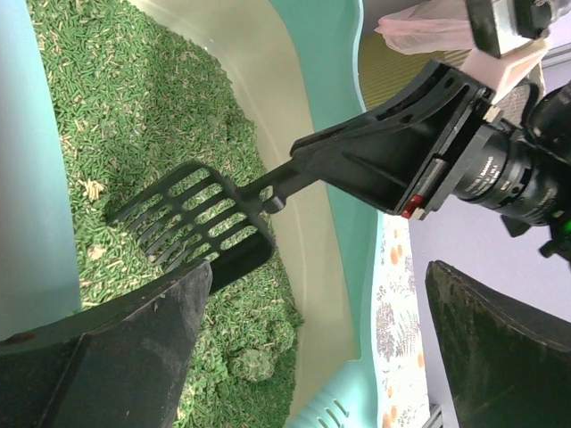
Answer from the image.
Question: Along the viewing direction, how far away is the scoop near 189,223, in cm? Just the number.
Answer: 30.0

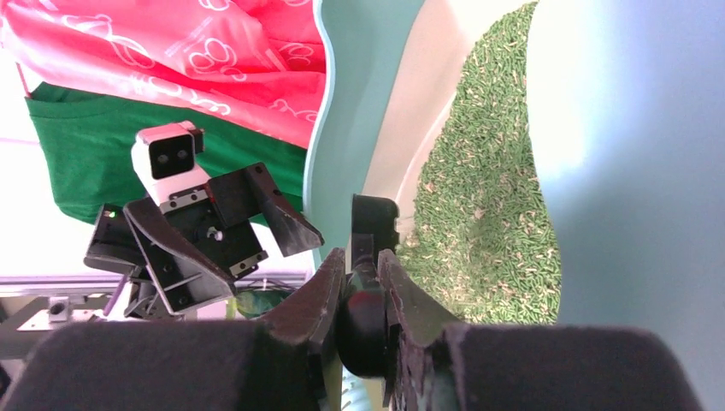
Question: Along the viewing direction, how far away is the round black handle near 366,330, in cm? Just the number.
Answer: 10.1

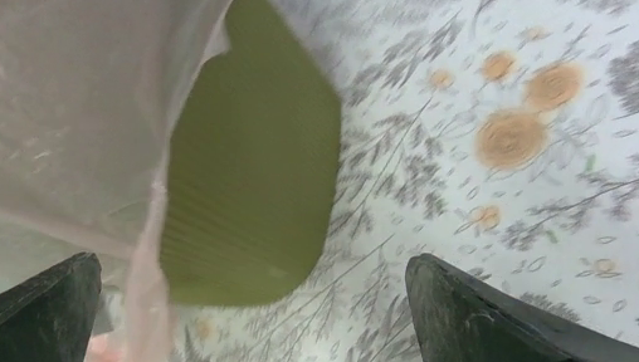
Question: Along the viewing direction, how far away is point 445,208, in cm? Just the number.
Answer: 35.2

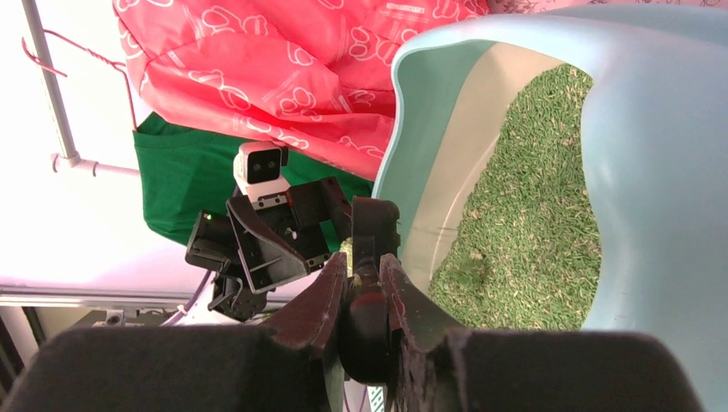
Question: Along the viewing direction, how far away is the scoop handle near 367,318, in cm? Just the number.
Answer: 9.6

